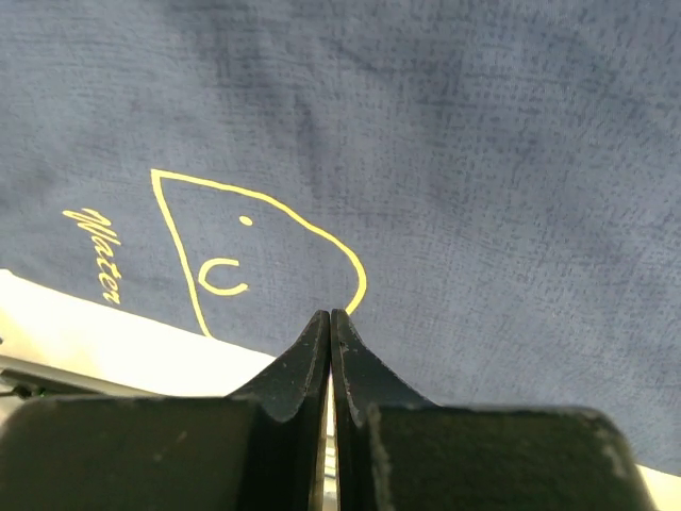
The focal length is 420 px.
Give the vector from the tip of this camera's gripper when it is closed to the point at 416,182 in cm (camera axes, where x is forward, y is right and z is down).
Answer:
(1.4, 3.3, -5.0)

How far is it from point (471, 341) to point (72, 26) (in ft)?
0.741

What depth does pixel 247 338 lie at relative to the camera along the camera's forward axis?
28.6 cm

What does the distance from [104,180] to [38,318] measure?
26.8cm

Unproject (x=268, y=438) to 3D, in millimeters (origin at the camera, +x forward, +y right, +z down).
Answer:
(37, -6, 16)

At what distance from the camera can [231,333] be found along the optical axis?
28.9 cm

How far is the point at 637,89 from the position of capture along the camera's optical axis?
0.383 ft

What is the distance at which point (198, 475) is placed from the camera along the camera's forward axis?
0.030 meters

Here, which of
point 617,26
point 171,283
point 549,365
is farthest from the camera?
point 171,283

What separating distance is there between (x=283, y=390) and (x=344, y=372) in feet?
0.051

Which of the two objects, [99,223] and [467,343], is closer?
[467,343]

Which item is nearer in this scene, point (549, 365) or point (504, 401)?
point (549, 365)

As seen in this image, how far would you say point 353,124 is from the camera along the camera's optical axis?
0.154 meters

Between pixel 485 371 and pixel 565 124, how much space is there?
0.480 feet

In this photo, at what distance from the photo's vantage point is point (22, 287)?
361mm

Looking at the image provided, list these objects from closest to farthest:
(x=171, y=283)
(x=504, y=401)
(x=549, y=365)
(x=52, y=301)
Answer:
(x=549, y=365)
(x=504, y=401)
(x=171, y=283)
(x=52, y=301)

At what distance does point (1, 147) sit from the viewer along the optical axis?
229mm

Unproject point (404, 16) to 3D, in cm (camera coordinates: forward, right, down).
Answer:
(12.4, 1.9, -7.3)

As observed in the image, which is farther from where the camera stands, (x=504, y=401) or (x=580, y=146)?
(x=504, y=401)

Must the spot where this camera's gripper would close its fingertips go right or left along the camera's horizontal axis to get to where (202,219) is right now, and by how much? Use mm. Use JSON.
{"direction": "left", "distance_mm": 68}

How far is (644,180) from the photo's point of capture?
0.134 metres

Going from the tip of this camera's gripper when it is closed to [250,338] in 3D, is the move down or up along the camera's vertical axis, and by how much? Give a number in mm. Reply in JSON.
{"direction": "down", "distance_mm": 34}

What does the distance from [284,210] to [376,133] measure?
2.41 inches

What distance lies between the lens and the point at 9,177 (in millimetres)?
246

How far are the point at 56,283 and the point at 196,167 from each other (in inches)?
8.22

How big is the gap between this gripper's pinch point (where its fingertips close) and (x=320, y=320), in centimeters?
2.1

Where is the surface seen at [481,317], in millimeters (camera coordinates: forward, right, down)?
(202, 69, 28)
